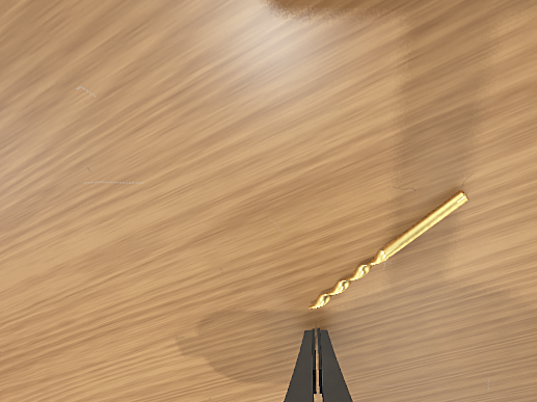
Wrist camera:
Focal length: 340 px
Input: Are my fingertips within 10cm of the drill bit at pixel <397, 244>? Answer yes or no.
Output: Yes.
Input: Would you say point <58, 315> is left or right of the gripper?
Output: Left.
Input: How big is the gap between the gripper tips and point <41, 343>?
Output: 10cm.
